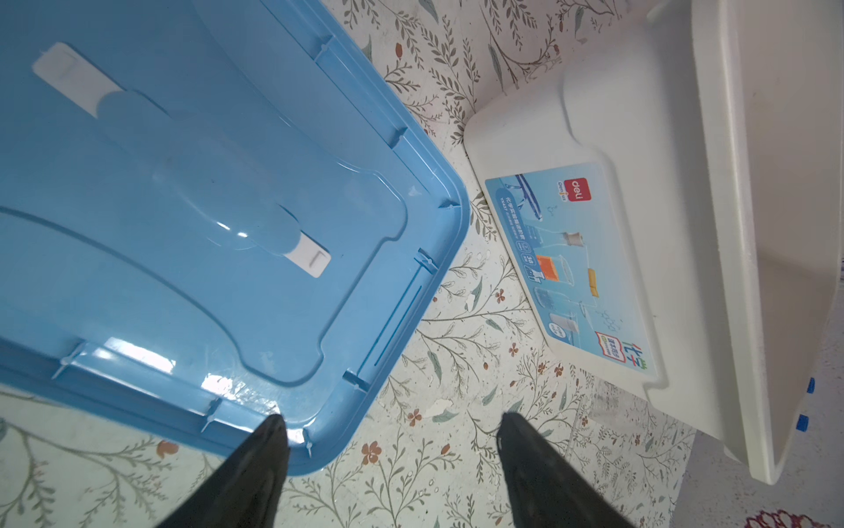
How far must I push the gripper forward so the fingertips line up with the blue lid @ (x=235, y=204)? About 0.117m, forward only.
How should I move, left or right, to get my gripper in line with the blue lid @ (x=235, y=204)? It's left for the blue lid @ (x=235, y=204).
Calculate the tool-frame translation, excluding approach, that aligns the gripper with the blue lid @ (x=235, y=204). It's 0.096m left and 0.035m up.
